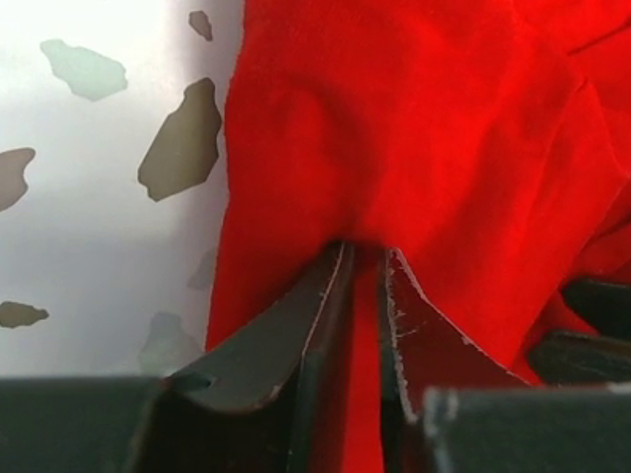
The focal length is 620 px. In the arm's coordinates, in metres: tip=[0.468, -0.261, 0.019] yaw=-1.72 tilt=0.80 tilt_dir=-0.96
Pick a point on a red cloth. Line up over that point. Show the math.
Red cloth: at (498, 78)
Where the gripper would land: (363, 255)
Error right in the image ≈ 0.035 m
Error up in the image ≈ 0.040 m
Image right, in the arm's axes = (cos(yaw), sin(yaw)) = (cos(-1.72), sin(-1.72)) = (-0.149, -0.989)
Image up, in the arm's axes = (-sin(yaw), cos(yaw)) = (0.989, -0.149)
Move = error right × image right + error up × image up = 0.035 × (-0.149, -0.989) + 0.040 × (0.989, -0.149) = (0.034, -0.041) m
New position = tip + move = (0.468, -0.261) + (0.034, -0.041) = (0.502, -0.302) m
Length of the move = √(0.034² + (-0.041)²) = 0.053 m
Lined up before the move (within 0.02 m)? 0.053 ≥ 0.02, so no
